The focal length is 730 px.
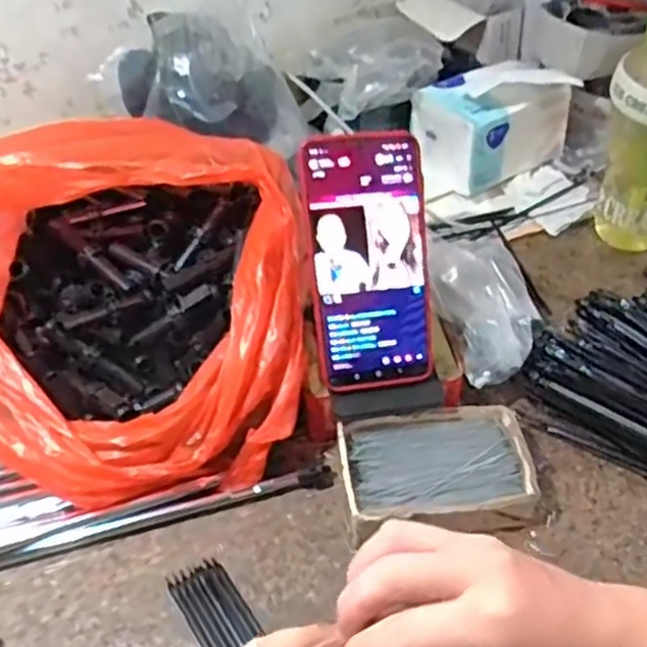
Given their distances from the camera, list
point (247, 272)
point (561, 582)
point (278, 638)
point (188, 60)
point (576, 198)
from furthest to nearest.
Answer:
point (576, 198)
point (188, 60)
point (247, 272)
point (278, 638)
point (561, 582)

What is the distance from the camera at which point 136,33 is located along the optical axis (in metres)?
0.734

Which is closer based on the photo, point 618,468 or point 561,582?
point 561,582

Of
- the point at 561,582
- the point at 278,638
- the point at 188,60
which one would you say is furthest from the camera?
the point at 188,60

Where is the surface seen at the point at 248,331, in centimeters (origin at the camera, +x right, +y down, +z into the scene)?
(-4.7, 0.7, 48.0)

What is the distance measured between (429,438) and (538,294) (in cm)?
23.2

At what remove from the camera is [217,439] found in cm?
48.1

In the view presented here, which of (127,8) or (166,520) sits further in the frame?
(127,8)

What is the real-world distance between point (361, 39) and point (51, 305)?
0.451 m

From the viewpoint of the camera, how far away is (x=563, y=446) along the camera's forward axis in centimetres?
53.9

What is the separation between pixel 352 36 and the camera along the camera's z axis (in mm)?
824

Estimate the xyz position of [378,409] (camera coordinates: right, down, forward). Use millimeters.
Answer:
(39, 62, 511)

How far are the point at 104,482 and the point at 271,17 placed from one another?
1.738 ft

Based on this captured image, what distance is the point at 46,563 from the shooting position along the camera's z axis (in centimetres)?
48.3

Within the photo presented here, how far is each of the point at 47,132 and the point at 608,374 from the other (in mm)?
457

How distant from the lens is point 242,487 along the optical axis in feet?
1.653

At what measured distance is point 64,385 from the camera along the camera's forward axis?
50.3 cm

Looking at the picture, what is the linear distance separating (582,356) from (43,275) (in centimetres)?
41.4

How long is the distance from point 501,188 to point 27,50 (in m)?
0.454

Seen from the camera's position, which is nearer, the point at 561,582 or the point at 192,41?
the point at 561,582

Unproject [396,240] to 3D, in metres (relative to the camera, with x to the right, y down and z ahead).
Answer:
(0.049, -0.053, 0.486)

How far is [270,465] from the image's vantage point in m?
0.510

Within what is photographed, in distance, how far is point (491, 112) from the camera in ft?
2.280
